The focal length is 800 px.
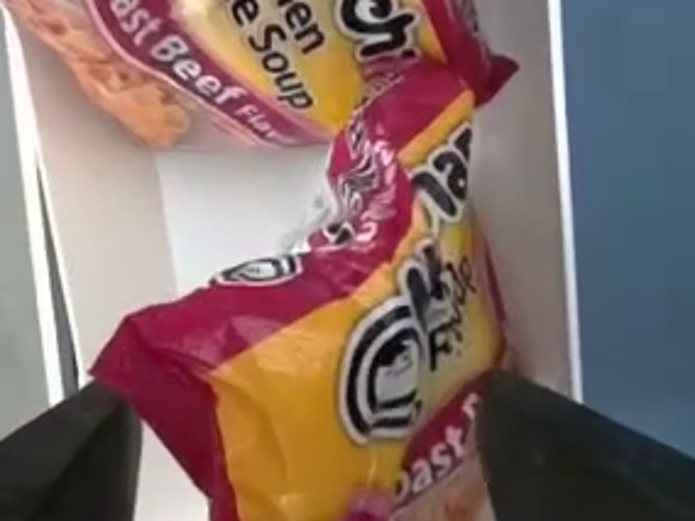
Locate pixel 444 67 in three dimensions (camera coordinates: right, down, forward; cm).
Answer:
(2.0, -4.1, 17.3)

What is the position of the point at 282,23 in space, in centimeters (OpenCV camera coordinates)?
(-1.4, -5.0, 16.6)

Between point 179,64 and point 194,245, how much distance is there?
3.17 inches

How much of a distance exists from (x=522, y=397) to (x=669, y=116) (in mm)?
134

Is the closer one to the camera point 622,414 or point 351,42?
point 351,42

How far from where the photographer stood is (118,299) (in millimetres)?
220

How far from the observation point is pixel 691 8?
0.659 ft

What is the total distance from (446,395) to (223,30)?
0.286ft

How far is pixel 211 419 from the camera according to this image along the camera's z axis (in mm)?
92

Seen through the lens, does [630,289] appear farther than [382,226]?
Yes

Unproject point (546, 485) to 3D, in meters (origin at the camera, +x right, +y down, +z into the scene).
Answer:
(0.021, 0.025, 0.090)

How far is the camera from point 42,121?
19.9cm

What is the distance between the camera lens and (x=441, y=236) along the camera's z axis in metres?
0.137

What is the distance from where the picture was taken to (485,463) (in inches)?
4.21

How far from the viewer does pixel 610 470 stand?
78 mm

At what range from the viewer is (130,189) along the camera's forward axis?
227 mm

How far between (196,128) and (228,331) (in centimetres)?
12.8

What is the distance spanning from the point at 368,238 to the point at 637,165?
0.117m

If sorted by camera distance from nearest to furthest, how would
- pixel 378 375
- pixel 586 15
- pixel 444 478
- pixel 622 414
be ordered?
pixel 378 375
pixel 444 478
pixel 586 15
pixel 622 414

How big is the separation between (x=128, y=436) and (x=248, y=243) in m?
0.147

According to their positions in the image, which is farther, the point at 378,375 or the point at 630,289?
the point at 630,289

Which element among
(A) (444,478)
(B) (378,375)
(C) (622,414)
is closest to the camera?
(B) (378,375)

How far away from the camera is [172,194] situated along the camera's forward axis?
239 mm
